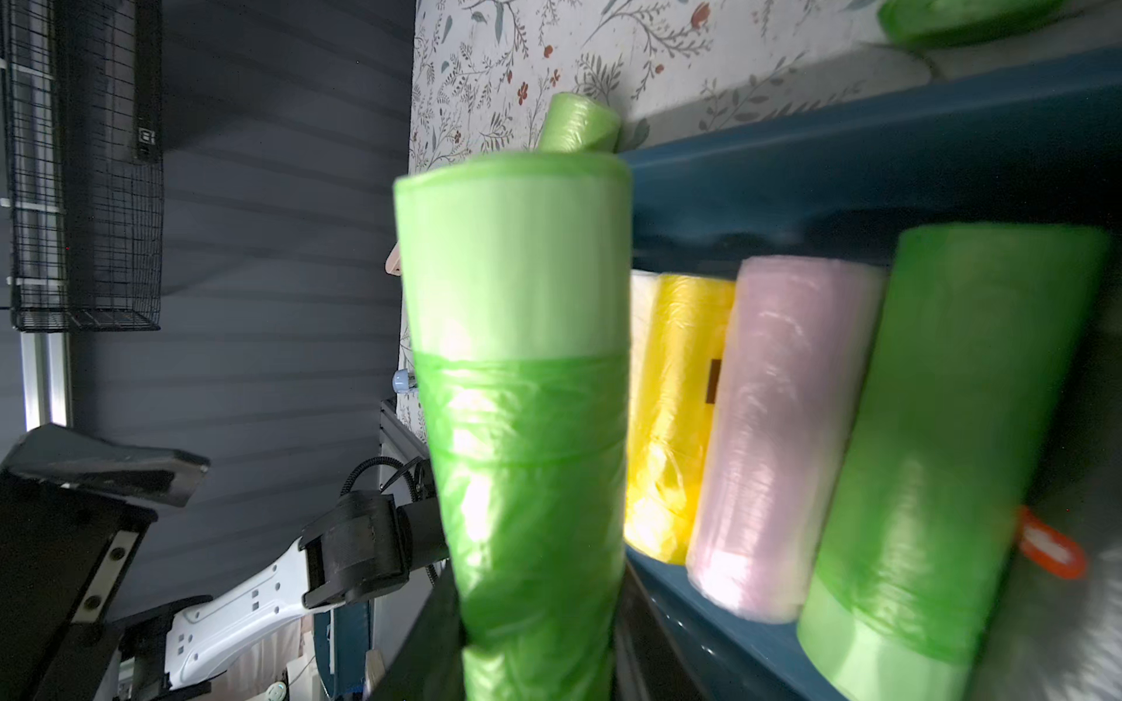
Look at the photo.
The longest measurement of the pale pink roll @ <808, 302> is around 13 centimetres.
Measured from the camera, the closer of the pale pink roll @ <808, 302> and the light green roll @ <582, 125> is the pale pink roll.
The depth at the yellow roll @ <691, 300> is 18 centimetres.
